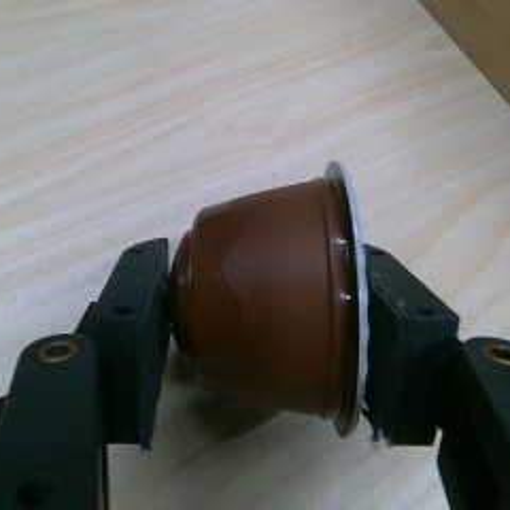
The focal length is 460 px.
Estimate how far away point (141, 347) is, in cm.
7.2
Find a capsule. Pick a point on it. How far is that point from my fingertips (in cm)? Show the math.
Where the fingertips would meet: at (251, 285), depth: about 11.4 cm
Capsule: at (268, 309), depth: about 7.6 cm
Ahead = object depth - fingertip depth = 7.6 - 11.4 = -3.8 cm
Right of the fingertips: about 0.0 cm
Down from the fingertips: about 0.1 cm
Straight-line distance = sqrt(ahead^2 + right^2 + down^2) = sqrt((-3.8)^2 + 0.0^2 + 0.1^2) = 3.8 cm
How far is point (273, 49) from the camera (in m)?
0.16
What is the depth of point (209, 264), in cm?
8.2
